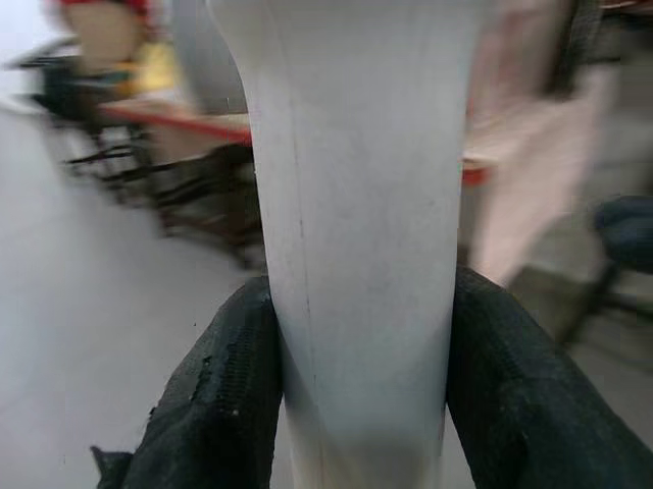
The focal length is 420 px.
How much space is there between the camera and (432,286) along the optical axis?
7.1 centimetres

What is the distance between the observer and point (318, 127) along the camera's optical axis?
2.36 inches

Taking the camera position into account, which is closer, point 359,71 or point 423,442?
point 359,71

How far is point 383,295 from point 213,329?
3.4 cm

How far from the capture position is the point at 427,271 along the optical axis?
0.227 feet

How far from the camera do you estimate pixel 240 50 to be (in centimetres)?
6.3

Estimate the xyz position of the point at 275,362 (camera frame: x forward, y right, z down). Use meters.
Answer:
(0.082, -0.011, 0.023)

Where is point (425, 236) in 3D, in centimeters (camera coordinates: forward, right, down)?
(6.7, 1.5, -0.1)

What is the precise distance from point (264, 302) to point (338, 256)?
0.081 feet

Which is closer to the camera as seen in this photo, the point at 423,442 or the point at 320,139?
the point at 320,139

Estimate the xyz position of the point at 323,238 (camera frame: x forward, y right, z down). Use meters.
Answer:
(0.066, -0.001, -0.001)

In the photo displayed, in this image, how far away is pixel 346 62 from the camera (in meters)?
0.056

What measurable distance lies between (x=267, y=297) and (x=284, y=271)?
0.014 m

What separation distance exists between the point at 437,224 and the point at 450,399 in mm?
42

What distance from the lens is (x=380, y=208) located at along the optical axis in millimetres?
63

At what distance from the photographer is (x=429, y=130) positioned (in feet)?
0.202

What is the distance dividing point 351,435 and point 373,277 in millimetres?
33

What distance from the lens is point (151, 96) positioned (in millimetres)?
885

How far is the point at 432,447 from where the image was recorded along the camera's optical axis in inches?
3.51

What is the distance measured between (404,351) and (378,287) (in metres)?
0.014
